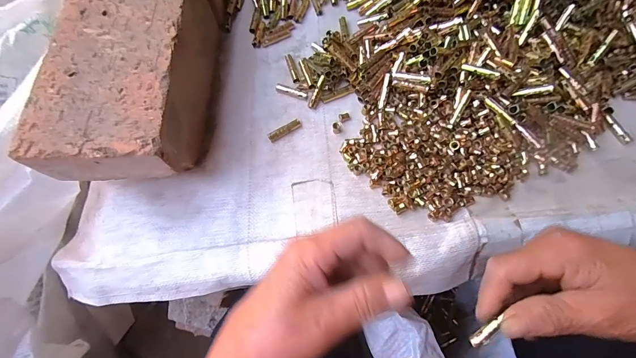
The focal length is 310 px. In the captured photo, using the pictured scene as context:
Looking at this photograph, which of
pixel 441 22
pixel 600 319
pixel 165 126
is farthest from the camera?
pixel 441 22

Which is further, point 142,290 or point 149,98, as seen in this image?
point 142,290

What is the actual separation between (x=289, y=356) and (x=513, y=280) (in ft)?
0.513

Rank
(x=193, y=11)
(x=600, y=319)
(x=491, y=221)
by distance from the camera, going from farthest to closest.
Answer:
(x=193, y=11) > (x=491, y=221) > (x=600, y=319)

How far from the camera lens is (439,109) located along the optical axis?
0.345 m

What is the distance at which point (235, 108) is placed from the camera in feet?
1.227

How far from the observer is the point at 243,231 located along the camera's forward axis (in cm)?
31.0

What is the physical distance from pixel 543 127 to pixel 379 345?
0.940ft

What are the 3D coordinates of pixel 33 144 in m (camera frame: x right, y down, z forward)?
(-0.214, -0.026, 0.237)

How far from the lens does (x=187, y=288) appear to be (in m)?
0.303

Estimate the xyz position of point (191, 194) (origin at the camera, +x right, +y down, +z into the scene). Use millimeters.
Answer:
(-133, 16, 330)

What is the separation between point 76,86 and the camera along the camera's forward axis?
0.851 ft

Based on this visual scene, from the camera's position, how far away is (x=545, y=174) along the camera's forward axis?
326 millimetres

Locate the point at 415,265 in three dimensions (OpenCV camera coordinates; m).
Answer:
(0.093, 0.083, 0.302)

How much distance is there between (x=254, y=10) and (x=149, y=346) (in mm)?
573

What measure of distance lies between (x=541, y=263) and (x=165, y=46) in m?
0.336

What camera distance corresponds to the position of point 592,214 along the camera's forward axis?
30.1 centimetres

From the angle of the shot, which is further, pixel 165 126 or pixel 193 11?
pixel 193 11

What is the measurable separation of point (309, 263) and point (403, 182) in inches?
6.58

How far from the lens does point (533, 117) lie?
1.090 ft

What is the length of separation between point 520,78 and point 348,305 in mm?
298

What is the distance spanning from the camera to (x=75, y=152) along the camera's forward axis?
0.774 feet

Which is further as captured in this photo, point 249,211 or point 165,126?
point 249,211
